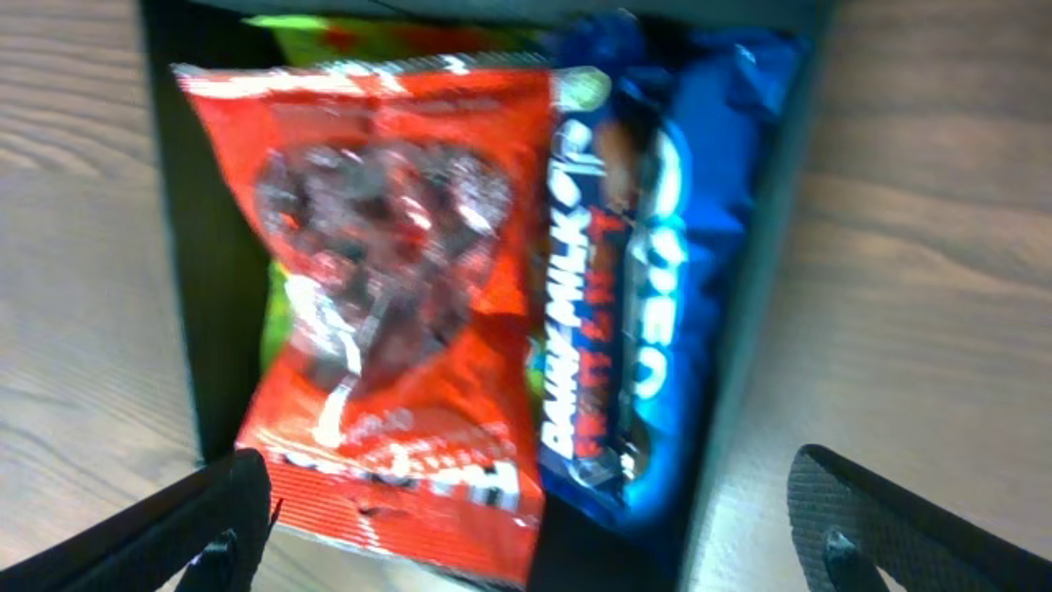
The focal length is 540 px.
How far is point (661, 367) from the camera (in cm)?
16.7
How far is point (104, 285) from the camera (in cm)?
34.8
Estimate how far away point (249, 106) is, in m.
0.15
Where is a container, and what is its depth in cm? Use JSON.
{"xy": [199, 35], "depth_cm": 18.0}
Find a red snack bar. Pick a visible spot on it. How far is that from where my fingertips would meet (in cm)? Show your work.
Where the fingertips would meet: at (520, 489), depth ≈ 9.5 cm
Red snack bar: at (382, 157), depth ≈ 15.1 cm
Forward = object depth − fingertip depth = 15.1 − 9.5 = 5.6 cm
Right of the fingertips ≈ -3.9 cm
Down from the fingertips ≈ -7.4 cm
Straight-line distance = √(forward² + right² + down²) = √(5.6² + (-3.9)² + (-7.4)²) = 10.1 cm
